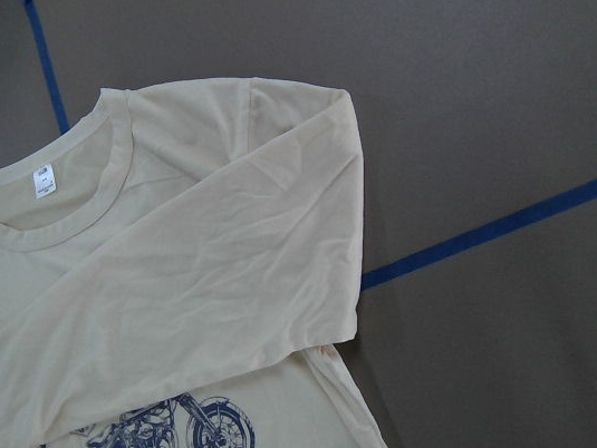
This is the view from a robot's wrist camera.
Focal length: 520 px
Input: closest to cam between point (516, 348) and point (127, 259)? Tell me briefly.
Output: Point (516, 348) sits closer.
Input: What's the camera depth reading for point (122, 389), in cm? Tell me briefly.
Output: That's 37.4cm.
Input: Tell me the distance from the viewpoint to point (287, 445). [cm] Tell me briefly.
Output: I'd estimate 33.0cm.
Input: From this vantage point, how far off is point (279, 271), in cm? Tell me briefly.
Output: Its depth is about 34.1cm.
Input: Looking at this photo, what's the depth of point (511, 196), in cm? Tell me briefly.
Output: The camera is 31.1cm from point (511, 196).
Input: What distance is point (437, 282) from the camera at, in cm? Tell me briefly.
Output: The depth is 31.9cm.
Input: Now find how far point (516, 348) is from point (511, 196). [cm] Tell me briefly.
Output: About 8.9cm apart.
